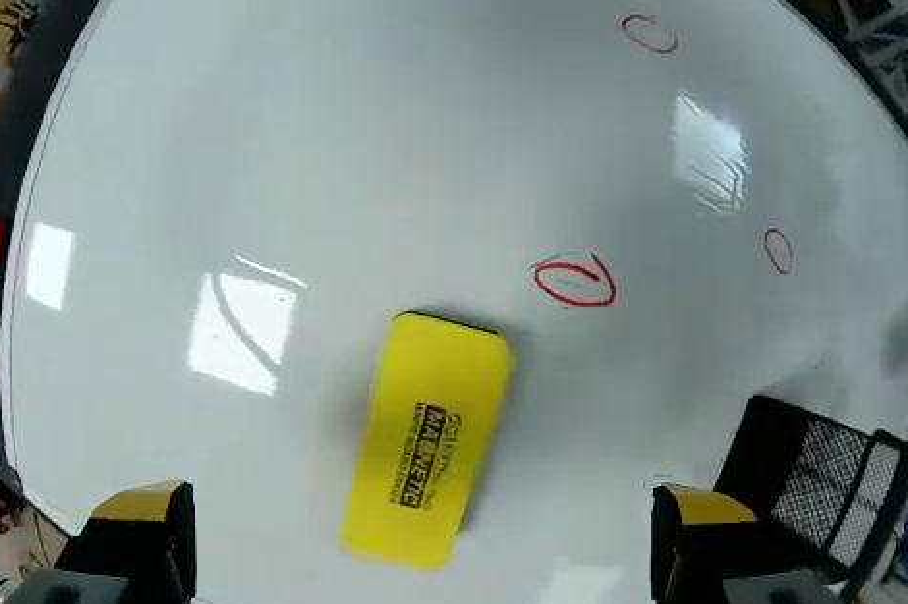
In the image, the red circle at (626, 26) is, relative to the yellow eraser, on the right.
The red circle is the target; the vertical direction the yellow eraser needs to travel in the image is up.
